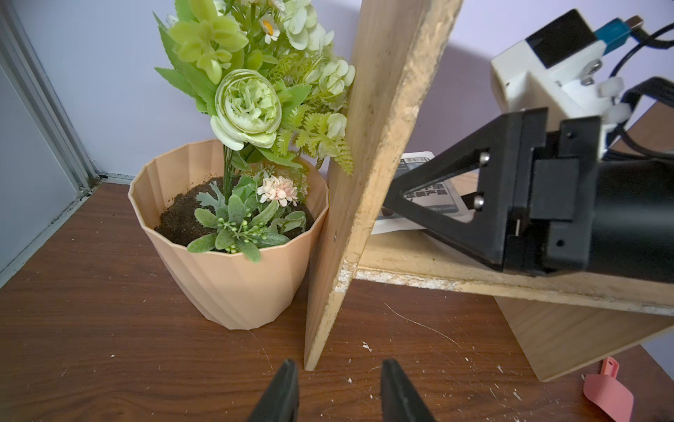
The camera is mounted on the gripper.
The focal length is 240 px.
Q1. What's the depth to the point at (249, 327) (m)?
A1. Looks like 0.327 m.

Q2. I'm trying to tell which is farther from the camera, the point at (135, 57) or the point at (80, 153).
A2. Farther: the point at (80, 153)

Q3. More than 0.5 m between the camera and the point at (280, 14)?
A3. no

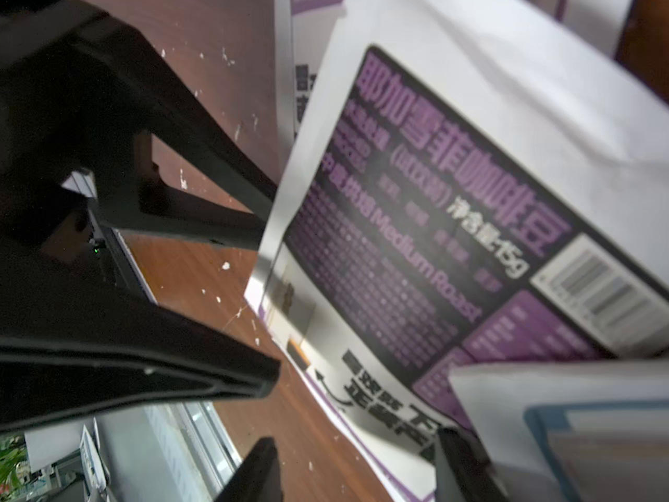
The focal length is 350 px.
Q4. What's the depth to the point at (122, 204) (m)?
A4. Looks like 0.132 m.

Q5. I'm trying to tell which is farther from the camera, the point at (659, 276) or the point at (346, 96).
A5. Farther: the point at (346, 96)

Q6. More than 0.059 m between the camera and the point at (485, 278)?
A6. yes

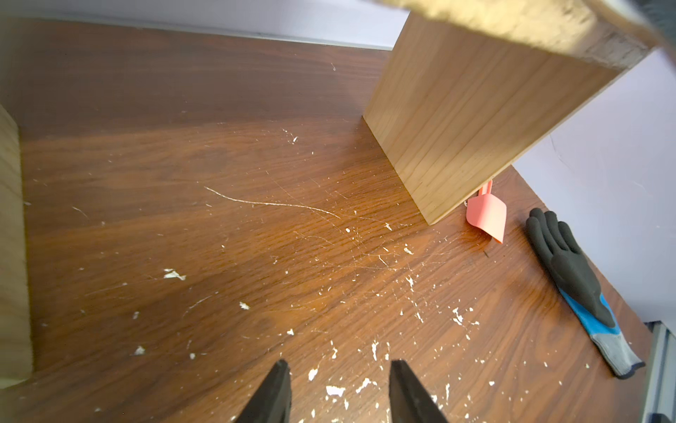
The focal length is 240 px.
Q7. What's the depth to the point at (529, 115) (m)?
A7. Looks like 0.208 m.

Q8. I'm trying to tell which is farther from the camera, the point at (181, 312) or the point at (429, 75).
A8. Farther: the point at (429, 75)

Q9. More than 0.96 m between the camera and the point at (293, 27)?
A9. no

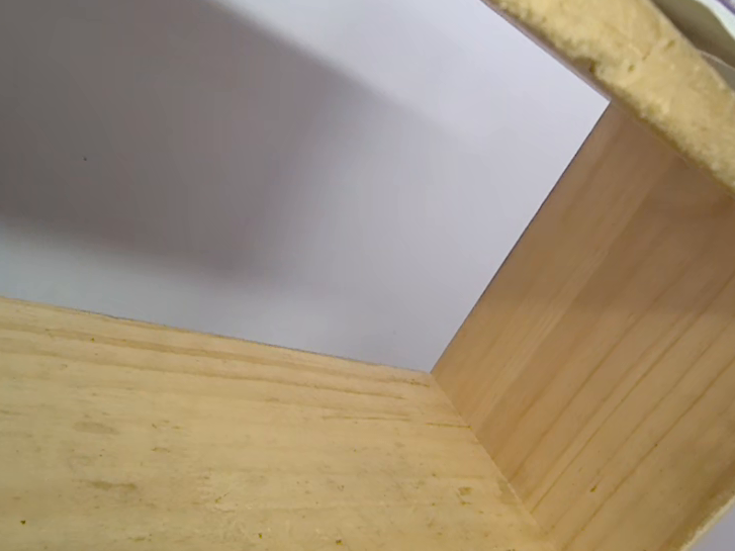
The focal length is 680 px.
Q10. What's the depth to the point at (388, 397) (m)?
A10. Looks like 0.406 m.

Q11. I'm trying to tell which is farther from the camera, the point at (59, 389) or the point at (649, 50).
A11. Farther: the point at (59, 389)

Q12. More than 0.7 m between the camera and the point at (675, 506)?
A12. no

